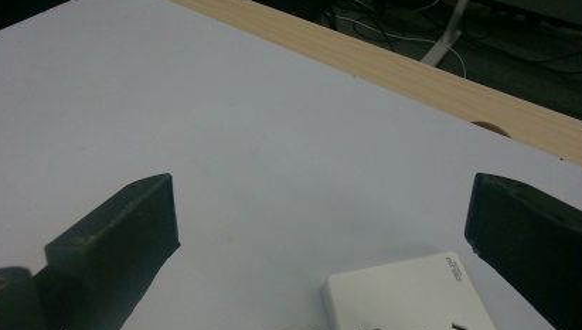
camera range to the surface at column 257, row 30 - 43 cm
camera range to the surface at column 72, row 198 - 24 cm
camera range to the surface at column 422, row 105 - 31 cm
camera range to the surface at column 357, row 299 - 18 cm
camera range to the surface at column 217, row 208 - 24 cm
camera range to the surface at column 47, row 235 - 22 cm
